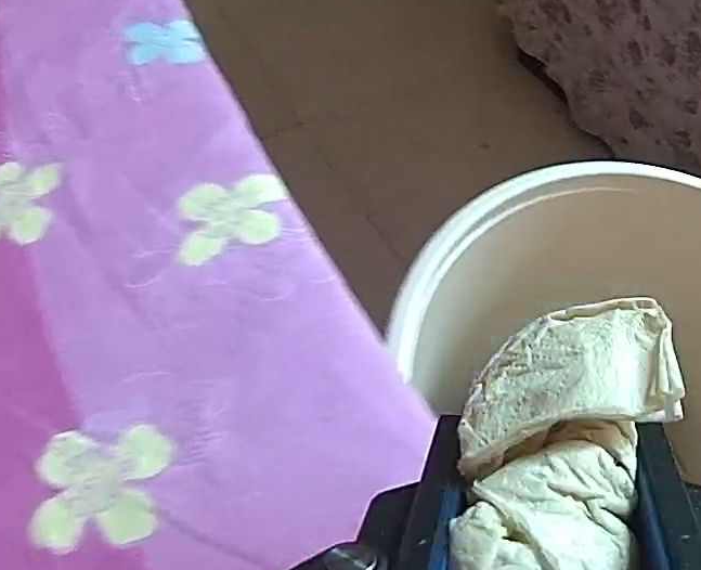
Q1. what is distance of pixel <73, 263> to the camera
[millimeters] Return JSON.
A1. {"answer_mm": 199}

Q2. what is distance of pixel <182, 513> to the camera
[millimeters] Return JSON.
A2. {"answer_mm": 158}

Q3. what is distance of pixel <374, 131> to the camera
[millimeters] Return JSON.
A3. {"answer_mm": 861}

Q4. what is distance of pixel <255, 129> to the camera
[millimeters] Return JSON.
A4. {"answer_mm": 862}

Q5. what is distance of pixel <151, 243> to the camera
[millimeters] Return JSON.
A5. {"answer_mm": 204}

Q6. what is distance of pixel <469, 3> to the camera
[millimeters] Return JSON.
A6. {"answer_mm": 1032}

